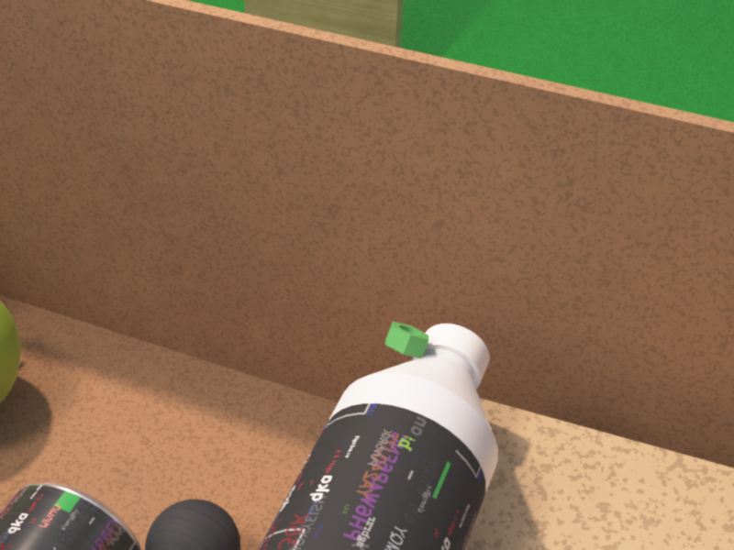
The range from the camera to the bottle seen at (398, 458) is 372 mm.
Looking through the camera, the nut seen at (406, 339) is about 427 mm away.
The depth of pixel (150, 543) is 467 mm.
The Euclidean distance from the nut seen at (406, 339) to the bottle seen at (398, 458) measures 67 mm.
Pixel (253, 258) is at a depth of 532 mm.
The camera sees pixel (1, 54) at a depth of 510 mm.
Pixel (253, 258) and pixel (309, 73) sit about 117 mm from each other.
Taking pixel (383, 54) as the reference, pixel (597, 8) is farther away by 2197 mm.
